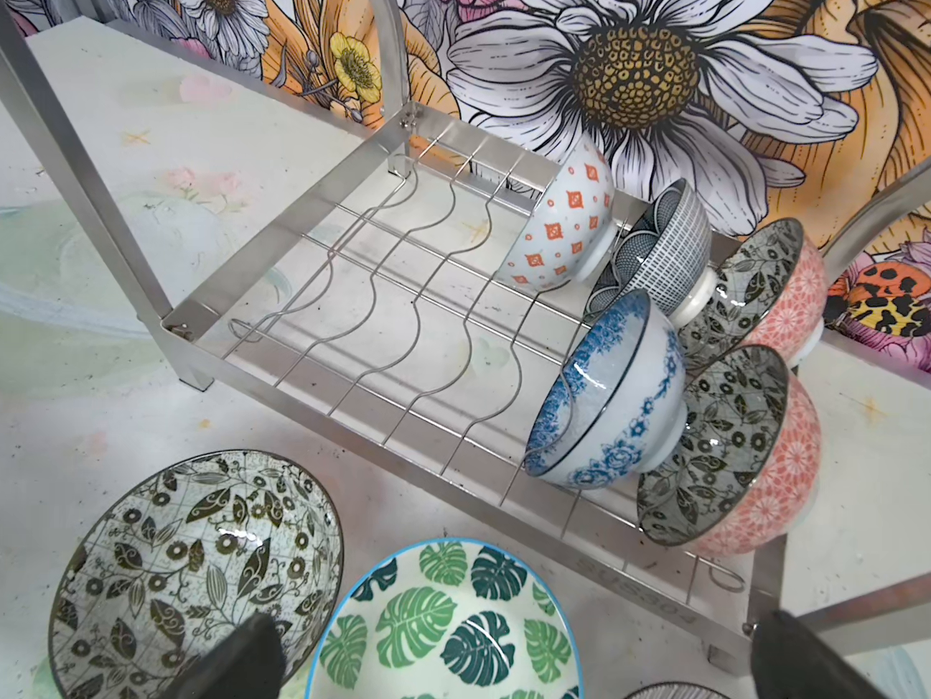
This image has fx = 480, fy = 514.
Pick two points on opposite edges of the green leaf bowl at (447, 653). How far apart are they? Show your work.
Physical size ~ 11.9 cm
Edges: (316, 653), (577, 653)
Size in the image = 577 - 316 = 261 px
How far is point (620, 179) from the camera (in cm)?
46.8
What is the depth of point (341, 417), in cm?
33.4
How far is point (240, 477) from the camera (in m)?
0.259
